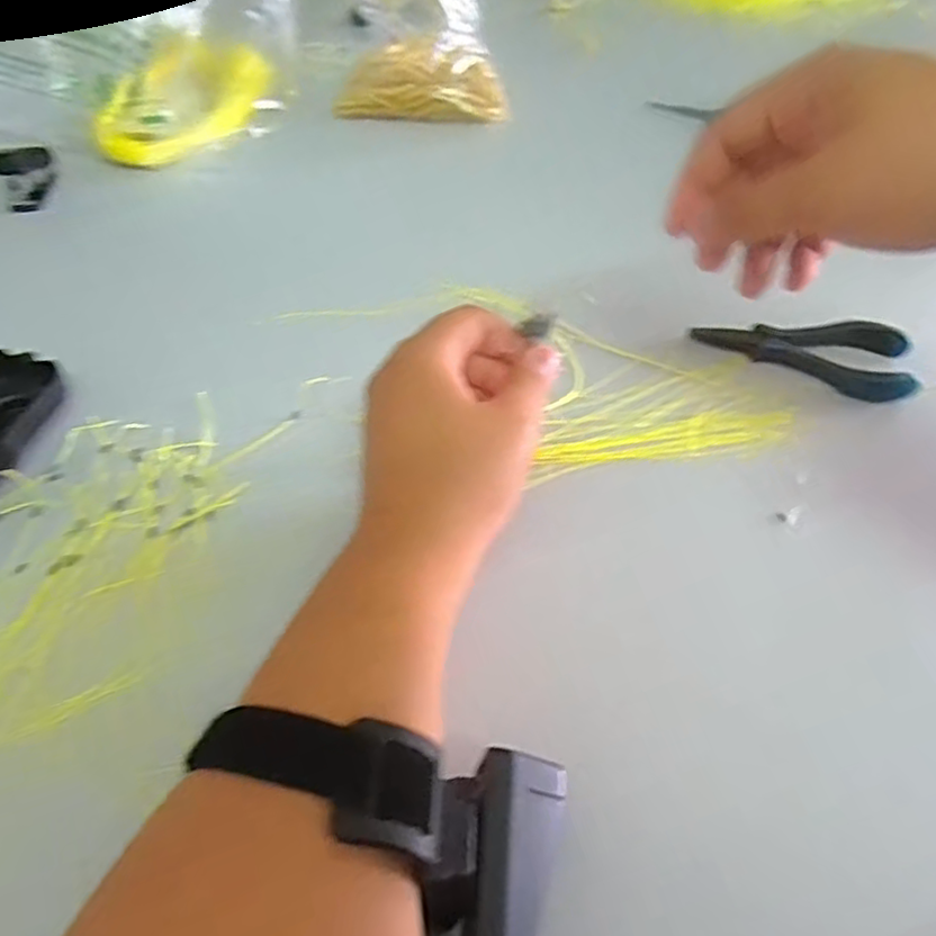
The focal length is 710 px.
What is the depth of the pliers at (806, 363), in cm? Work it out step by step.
Edge pixels: (689, 337), (920, 383)
True size parallel to the image plane: about 13.5 cm
Size in the image = sqrt((920 - 689)^2 + (383 - 337)^2) = 236 px
Distance from the camera = focal length * true size / size in the image = 710 * 13.5 / 236 = 40.6 cm
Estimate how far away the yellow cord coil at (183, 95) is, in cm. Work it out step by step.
Edge pixels: (106, 160), (249, 46)
True size parallel to the image plane: about 14.0 cm
Size in the image = sqrt((249 - 106)^2 + (160 - 46)^2) = 183 px
Distance from the camera = focal length * true size / size in the image = 710 * 14.0 / 183 = 54.3 cm
